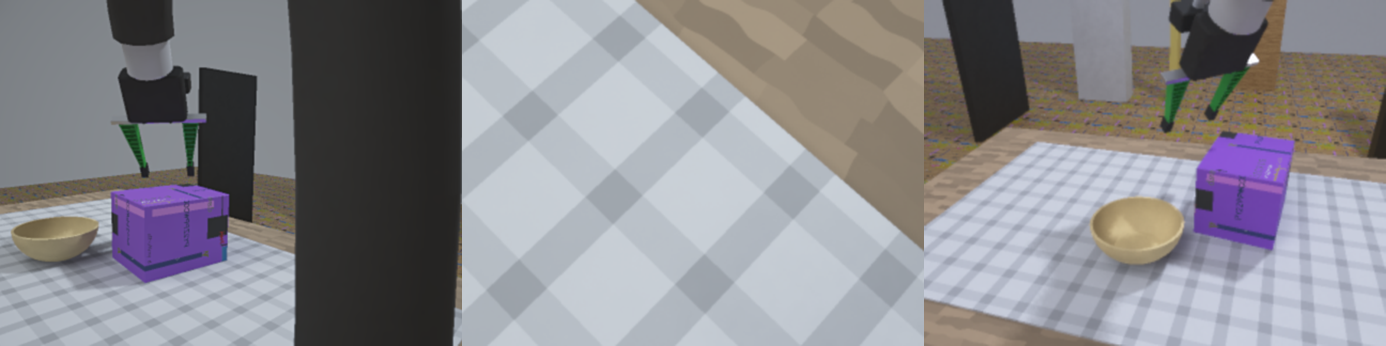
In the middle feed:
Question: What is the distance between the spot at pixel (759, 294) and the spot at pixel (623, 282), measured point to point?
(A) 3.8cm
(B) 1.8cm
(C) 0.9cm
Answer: A

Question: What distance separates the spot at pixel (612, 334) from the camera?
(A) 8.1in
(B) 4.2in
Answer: A

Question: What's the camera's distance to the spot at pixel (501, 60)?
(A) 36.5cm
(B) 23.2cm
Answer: B

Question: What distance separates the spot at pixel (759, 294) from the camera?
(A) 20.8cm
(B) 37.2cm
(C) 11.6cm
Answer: A

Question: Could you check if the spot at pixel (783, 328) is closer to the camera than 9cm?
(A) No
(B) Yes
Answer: A

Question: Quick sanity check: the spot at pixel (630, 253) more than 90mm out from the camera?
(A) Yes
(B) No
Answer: A

